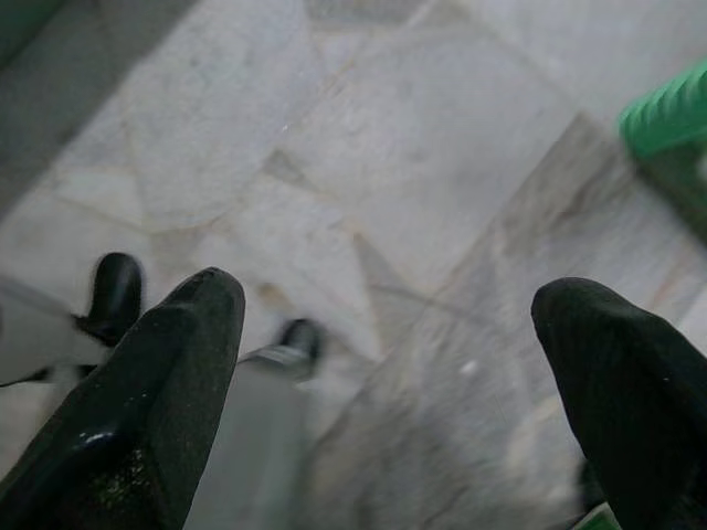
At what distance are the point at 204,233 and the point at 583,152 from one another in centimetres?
57.6

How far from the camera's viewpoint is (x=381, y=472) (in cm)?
65.2

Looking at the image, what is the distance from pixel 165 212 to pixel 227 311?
0.61 meters

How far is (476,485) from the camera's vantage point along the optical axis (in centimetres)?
65.7

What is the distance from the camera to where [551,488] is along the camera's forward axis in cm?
66.1

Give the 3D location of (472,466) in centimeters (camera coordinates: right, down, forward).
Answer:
(17.3, 30.4, 65.7)

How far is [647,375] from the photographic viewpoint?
64 mm

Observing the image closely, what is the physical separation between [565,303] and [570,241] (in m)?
0.65

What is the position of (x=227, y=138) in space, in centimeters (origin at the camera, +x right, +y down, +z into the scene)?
(-18.4, -17.6, 64.8)

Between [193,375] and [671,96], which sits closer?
[193,375]

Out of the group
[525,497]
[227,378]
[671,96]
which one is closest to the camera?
[227,378]

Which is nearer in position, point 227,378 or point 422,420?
point 227,378

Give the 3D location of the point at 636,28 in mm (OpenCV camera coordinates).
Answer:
(435, -357, 689)

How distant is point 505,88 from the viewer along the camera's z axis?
0.67 m

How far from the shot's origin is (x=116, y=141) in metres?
0.64

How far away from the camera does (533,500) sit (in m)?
0.66

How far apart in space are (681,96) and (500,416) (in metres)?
0.49

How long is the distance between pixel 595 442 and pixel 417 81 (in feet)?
2.17

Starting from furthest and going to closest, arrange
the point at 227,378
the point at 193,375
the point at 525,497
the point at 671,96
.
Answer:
the point at 525,497, the point at 671,96, the point at 227,378, the point at 193,375

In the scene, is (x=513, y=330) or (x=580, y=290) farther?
(x=513, y=330)

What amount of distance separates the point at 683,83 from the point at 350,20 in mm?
450

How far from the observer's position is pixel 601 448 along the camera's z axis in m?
0.08

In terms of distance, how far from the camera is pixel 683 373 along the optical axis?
6.1 cm
